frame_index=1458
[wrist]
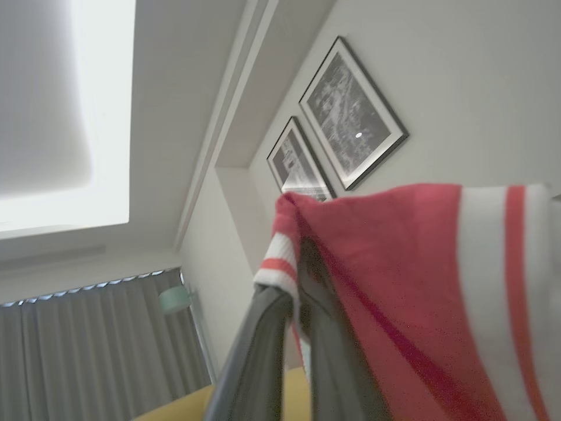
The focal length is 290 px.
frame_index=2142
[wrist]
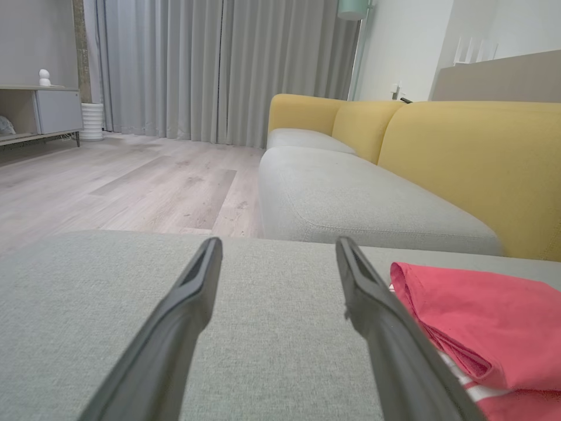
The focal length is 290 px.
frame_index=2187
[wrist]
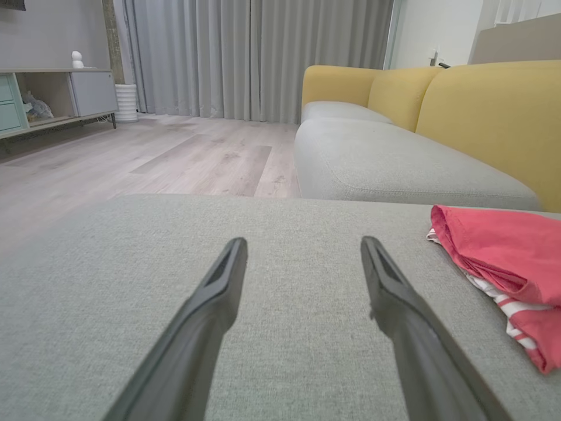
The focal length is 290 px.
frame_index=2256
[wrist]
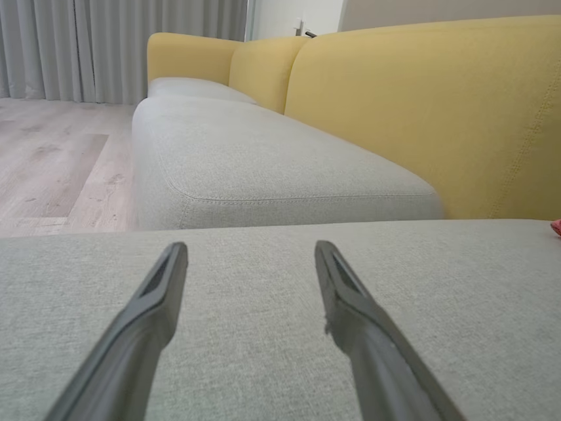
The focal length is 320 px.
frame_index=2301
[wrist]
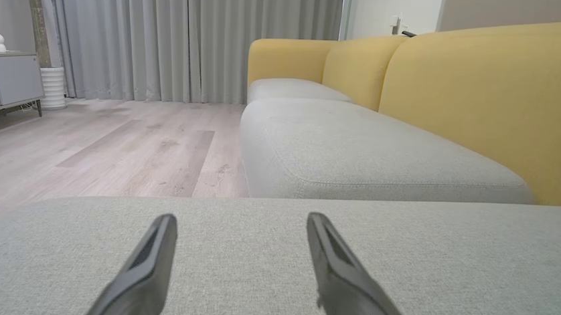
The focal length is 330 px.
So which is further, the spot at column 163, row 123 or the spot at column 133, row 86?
the spot at column 133, row 86
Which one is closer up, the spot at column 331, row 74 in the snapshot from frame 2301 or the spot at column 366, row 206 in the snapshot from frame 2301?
the spot at column 366, row 206 in the snapshot from frame 2301
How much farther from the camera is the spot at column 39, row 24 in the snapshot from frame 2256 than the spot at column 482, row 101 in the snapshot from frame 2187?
157 centimetres
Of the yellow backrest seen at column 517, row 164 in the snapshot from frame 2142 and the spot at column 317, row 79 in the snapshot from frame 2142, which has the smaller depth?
the yellow backrest seen at column 517, row 164 in the snapshot from frame 2142
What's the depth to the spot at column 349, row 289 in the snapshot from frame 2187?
around 24 centimetres
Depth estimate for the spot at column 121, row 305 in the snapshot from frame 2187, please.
around 23 centimetres
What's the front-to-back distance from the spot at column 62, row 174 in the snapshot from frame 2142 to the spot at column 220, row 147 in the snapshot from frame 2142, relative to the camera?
around 161 centimetres
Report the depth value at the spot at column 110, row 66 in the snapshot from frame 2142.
around 324 centimetres
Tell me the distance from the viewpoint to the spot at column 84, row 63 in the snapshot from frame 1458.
around 160 centimetres
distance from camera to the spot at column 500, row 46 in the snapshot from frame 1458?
around 86 centimetres
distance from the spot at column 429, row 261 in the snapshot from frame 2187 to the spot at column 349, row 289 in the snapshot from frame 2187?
around 10 centimetres
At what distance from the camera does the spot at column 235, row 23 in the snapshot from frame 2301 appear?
around 347 centimetres
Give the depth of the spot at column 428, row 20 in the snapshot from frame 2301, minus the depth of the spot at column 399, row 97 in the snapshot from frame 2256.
107 centimetres
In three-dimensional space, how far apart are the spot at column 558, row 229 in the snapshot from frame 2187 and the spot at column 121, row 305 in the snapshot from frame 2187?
around 41 centimetres
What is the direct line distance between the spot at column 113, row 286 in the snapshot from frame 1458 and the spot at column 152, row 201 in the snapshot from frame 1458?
around 126 centimetres
